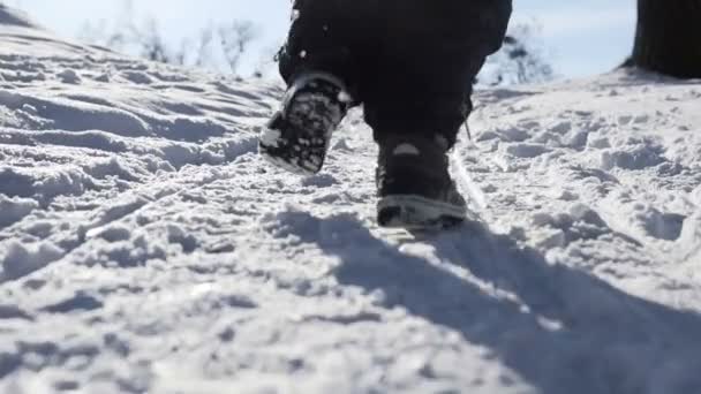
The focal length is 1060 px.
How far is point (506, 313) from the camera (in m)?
0.93
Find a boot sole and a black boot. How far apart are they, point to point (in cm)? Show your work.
Boot sole: at (417, 212), depth ≈ 112.1 cm
Black boot: at (304, 123), depth ≈ 118.7 cm
Gap across the image ≈ 15.6 cm
Depth gap = 118.7 - 112.1 = 6.6 cm
Distance = sqrt(gap across the image^2 + depth gap^2) = sqrt(15.6^2 + 6.6^2) = 16.9 cm
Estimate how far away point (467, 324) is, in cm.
90.9
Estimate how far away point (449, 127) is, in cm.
124.5
